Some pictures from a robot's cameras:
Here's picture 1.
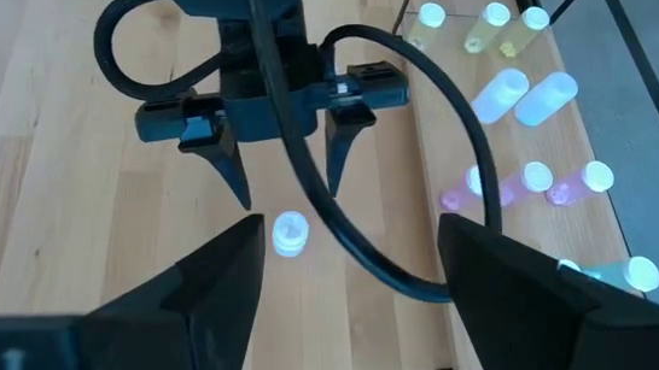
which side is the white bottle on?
right

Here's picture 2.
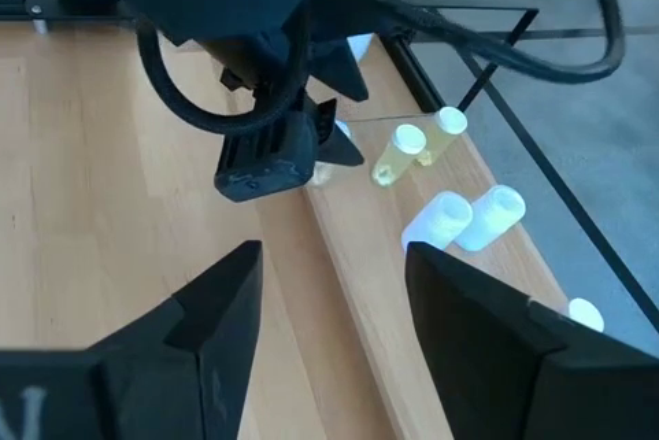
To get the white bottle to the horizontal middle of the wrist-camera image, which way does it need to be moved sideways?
left

